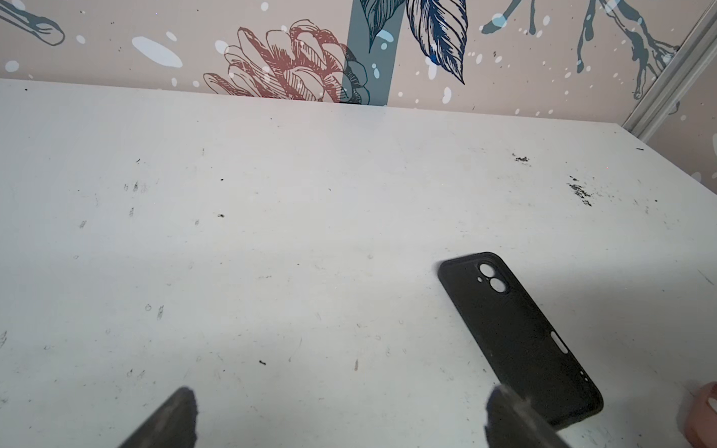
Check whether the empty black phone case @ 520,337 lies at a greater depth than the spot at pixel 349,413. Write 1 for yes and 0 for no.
1
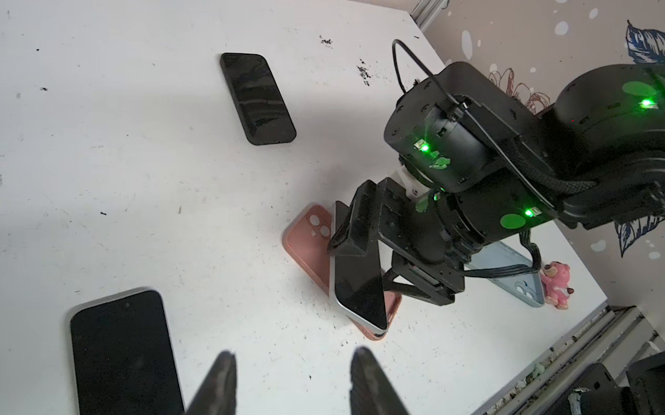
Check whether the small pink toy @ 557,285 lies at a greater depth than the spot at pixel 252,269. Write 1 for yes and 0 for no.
1
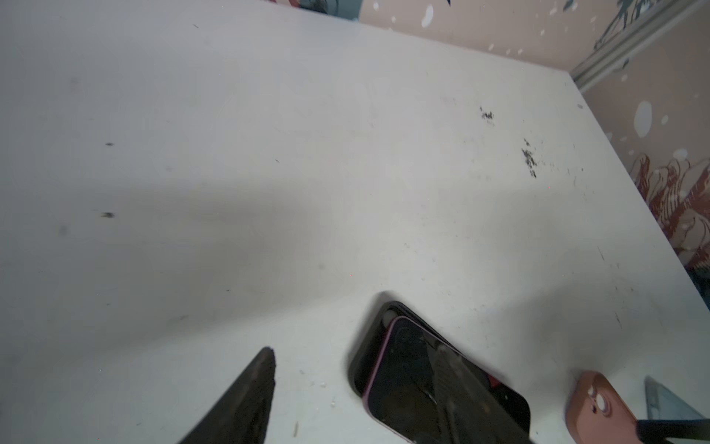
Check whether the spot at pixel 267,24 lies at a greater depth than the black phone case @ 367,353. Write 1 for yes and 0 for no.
1
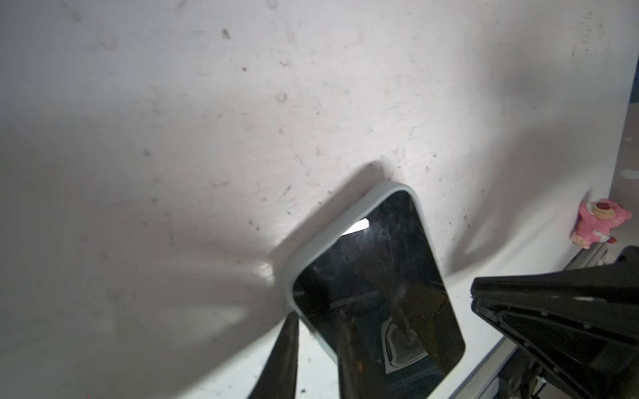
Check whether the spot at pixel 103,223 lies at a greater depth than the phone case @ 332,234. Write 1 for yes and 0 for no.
0
